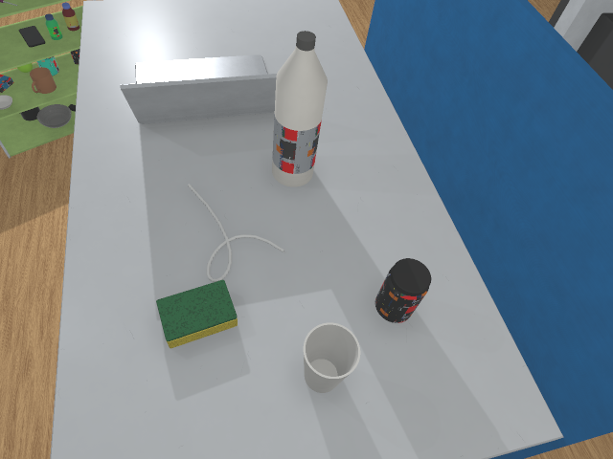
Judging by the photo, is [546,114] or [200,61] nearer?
[546,114]

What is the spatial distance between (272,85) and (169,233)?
35.5 centimetres

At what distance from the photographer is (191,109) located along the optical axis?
944 millimetres

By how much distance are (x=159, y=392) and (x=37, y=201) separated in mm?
1638

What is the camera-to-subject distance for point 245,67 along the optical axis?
1.116m

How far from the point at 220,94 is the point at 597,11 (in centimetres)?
149.0

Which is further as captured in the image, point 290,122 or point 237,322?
point 290,122

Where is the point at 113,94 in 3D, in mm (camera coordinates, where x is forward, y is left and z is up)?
(1031, 449, 315)

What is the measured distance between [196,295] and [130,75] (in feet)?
2.123

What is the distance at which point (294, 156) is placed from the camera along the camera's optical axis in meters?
0.847

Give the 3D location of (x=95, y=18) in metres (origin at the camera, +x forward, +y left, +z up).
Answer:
(1.195, 0.569, 0.569)

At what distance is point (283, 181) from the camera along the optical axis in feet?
2.992

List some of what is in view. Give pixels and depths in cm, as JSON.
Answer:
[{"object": "cup", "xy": [329, 356], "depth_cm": 70.1}, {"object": "bottle", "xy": [298, 113], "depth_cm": 76.2}, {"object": "sponge", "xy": [196, 314], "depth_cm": 70.3}, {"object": "laptop", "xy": [200, 92], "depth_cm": 85.9}]

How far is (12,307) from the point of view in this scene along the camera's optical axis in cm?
166.0

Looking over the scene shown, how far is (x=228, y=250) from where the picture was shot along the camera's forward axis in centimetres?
81.3

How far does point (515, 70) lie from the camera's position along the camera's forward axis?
2.875ft

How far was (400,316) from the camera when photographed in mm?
736

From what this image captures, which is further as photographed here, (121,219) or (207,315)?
(121,219)
